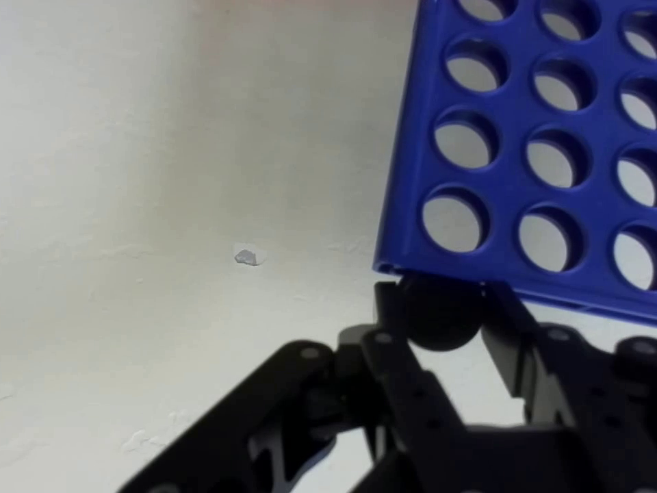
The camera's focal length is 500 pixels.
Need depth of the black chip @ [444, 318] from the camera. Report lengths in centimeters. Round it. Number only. 17
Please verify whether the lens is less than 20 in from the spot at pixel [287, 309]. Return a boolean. true
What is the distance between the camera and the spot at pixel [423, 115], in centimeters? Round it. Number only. 18
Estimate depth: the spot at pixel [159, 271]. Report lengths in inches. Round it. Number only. 11
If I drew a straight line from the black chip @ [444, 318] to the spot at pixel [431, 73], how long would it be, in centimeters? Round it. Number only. 9
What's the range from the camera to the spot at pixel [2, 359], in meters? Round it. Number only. 0.27
